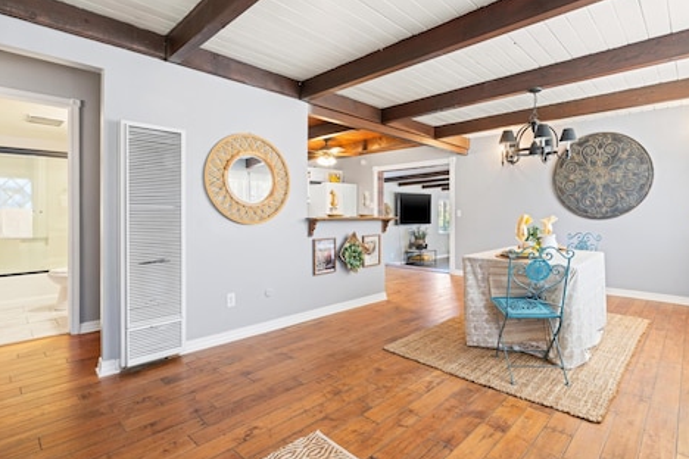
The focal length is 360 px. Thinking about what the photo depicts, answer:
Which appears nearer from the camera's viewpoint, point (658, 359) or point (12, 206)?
point (658, 359)

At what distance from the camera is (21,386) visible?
8.66ft

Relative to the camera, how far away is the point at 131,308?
2796 millimetres

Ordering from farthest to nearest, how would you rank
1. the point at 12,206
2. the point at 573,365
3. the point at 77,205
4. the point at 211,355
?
the point at 12,206 > the point at 77,205 > the point at 211,355 > the point at 573,365

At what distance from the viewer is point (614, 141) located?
14.9 feet

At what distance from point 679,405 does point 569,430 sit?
84cm

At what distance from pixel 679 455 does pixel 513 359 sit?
46.1 inches

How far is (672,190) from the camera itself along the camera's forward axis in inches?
166

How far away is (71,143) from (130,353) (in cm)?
222

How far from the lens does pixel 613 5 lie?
2.16 m

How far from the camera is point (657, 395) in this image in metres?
2.20

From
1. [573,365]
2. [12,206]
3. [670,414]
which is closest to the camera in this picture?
[670,414]

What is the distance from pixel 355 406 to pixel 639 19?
10.7 feet

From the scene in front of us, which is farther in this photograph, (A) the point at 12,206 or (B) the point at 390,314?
(A) the point at 12,206

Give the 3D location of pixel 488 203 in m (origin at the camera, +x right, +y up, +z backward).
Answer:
(2.49, 0.45, -5.96)

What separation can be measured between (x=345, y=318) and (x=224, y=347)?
4.30 feet

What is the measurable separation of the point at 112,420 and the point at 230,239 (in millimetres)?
1584

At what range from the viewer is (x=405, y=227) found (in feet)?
29.5

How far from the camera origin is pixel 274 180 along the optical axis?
3.67 meters

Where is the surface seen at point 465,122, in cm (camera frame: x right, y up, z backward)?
(187, 163, -527)

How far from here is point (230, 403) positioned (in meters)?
2.33

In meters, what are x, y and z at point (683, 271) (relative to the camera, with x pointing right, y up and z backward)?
(4.27, -0.52, -4.20)

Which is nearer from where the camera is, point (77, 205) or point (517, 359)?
point (517, 359)
